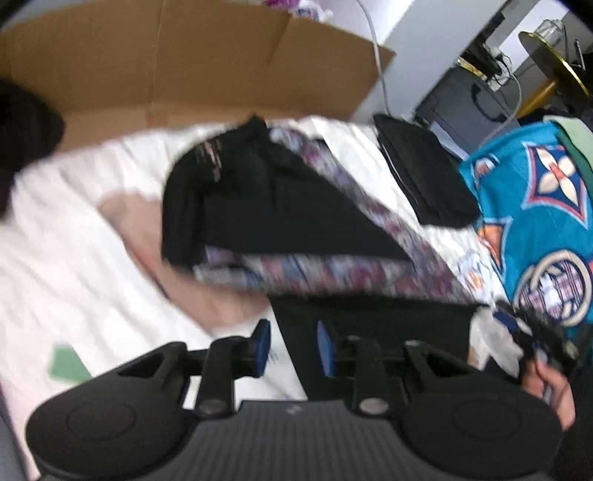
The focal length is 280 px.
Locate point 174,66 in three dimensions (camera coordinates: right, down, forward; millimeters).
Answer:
(-203, -330, 345)

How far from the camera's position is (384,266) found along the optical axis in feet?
1.087

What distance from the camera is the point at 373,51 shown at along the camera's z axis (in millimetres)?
399

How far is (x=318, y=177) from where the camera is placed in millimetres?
409

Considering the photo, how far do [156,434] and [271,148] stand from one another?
1.284ft

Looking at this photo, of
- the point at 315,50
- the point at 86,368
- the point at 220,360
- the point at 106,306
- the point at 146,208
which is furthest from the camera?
the point at 315,50

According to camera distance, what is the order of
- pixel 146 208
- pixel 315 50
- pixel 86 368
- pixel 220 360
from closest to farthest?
pixel 220 360, pixel 86 368, pixel 146 208, pixel 315 50

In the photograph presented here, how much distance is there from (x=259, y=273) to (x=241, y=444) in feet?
0.710

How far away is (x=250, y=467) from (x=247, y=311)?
247mm

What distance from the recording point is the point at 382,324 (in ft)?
1.116

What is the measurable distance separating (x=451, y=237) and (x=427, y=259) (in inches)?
5.59

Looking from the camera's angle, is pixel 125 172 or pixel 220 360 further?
pixel 125 172

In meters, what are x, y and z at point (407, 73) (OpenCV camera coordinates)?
(0.265, -0.432, 0.484)

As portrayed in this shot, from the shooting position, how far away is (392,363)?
0.081 metres

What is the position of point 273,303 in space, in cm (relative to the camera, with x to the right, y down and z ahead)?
(-2.1, 4.6, 29.0)

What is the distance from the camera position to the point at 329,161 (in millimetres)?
403

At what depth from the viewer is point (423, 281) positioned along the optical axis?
1.349 feet

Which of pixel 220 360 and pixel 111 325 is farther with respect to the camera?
pixel 111 325

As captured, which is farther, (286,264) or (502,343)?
(502,343)

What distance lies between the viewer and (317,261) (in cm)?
29.9

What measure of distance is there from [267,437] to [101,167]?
0.380 metres

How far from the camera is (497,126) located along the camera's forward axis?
727 millimetres

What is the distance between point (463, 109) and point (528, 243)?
2.028 ft
